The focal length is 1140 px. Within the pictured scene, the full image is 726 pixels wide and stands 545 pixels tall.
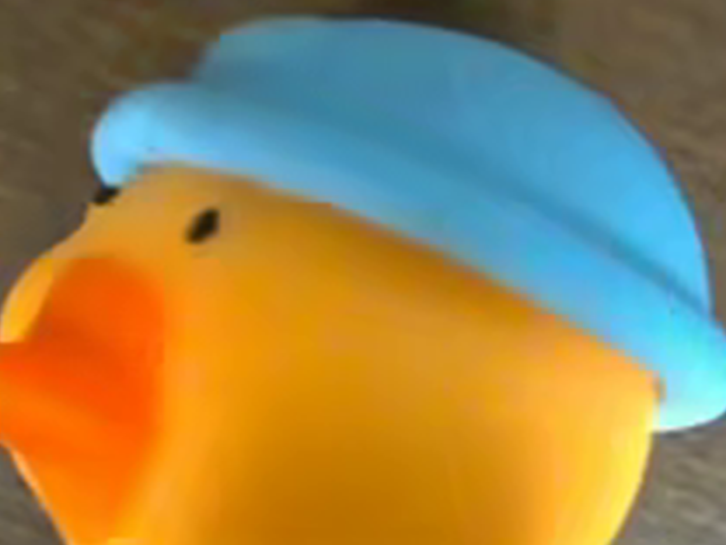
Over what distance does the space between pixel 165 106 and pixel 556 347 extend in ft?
0.103

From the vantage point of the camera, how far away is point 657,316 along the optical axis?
0.268 ft

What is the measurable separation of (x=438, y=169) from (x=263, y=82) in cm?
1.4

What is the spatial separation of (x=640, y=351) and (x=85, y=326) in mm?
38

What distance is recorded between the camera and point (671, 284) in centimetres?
8.6

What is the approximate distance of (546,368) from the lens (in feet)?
0.254

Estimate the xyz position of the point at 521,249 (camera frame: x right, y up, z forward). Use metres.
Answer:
(0.010, 0.001, 0.077)

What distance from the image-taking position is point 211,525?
76 millimetres

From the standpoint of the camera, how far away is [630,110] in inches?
4.84

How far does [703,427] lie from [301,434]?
0.065m

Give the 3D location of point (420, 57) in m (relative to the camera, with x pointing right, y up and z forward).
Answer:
(0.004, 0.015, 0.082)

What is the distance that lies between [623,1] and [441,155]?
0.052 metres

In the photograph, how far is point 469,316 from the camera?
7.7cm

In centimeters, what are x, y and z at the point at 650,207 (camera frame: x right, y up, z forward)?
(2.1, 0.4, 8.7)

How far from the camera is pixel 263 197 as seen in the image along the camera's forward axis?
0.077 metres

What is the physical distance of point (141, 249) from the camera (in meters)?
0.078

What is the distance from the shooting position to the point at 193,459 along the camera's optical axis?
0.075 meters
